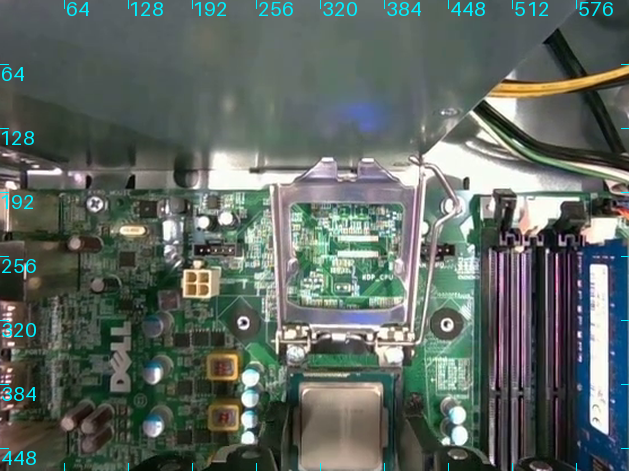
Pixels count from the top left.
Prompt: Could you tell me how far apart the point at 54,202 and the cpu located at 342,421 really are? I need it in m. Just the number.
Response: 0.132

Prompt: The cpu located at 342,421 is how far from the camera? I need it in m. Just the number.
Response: 0.155

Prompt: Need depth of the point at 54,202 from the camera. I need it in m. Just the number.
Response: 0.166

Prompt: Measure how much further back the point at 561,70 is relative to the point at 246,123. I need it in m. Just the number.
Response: 0.066

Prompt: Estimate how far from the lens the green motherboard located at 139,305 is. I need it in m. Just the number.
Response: 0.167

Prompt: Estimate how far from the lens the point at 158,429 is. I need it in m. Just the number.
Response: 0.157

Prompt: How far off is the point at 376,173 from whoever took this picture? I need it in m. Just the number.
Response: 0.138

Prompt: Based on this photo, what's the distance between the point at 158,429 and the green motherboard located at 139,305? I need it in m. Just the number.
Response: 0.045

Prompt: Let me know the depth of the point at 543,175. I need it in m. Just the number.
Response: 0.170

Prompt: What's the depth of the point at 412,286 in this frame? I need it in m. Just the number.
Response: 0.155

